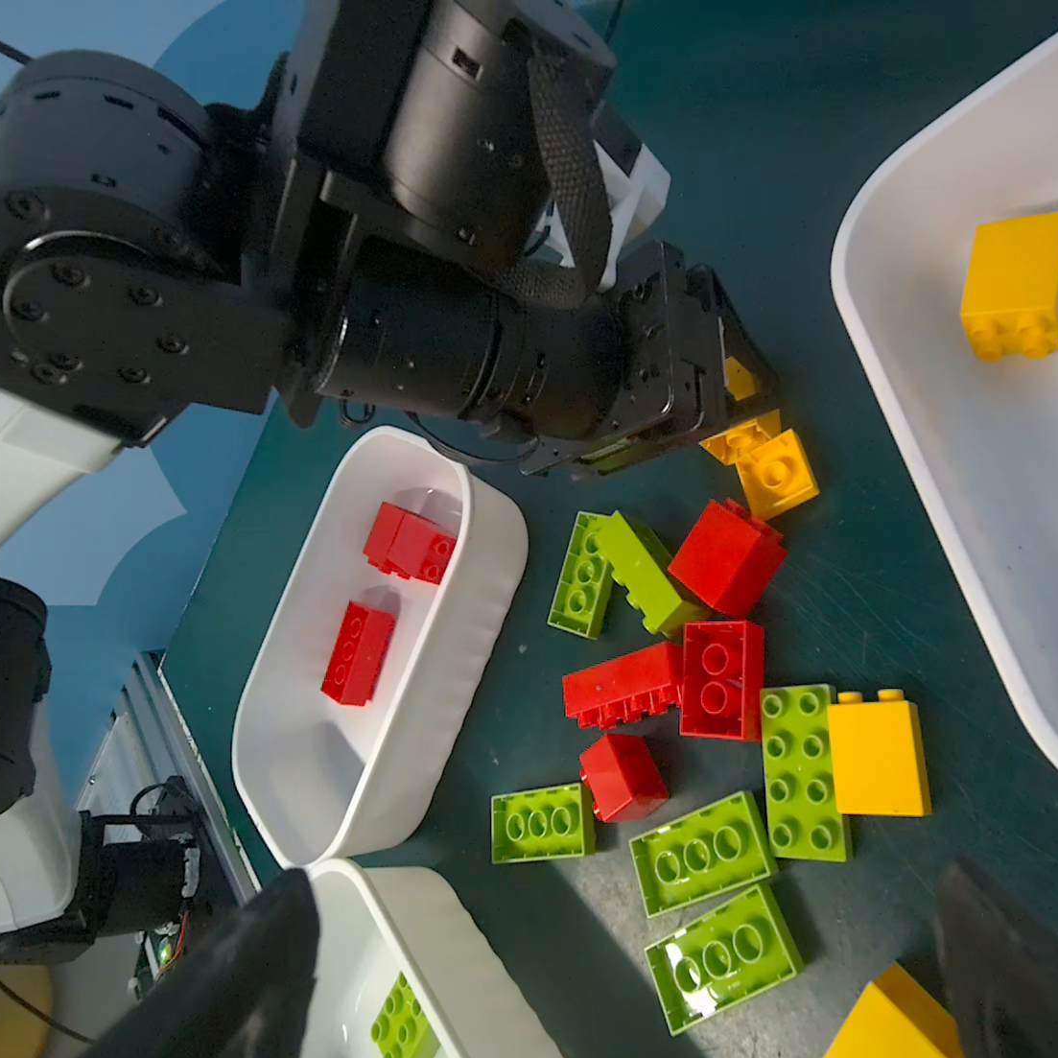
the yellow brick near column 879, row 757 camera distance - 25 centimeters
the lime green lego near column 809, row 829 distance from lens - 26 centimeters
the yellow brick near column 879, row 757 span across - 3 centimeters
